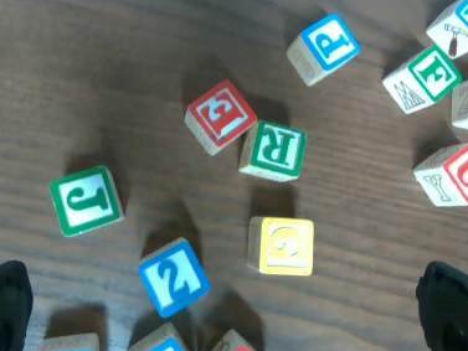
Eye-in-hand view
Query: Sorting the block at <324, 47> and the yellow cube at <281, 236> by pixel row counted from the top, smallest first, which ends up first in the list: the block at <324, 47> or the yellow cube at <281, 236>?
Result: the block
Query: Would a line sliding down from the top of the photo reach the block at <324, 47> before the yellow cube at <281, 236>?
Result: yes
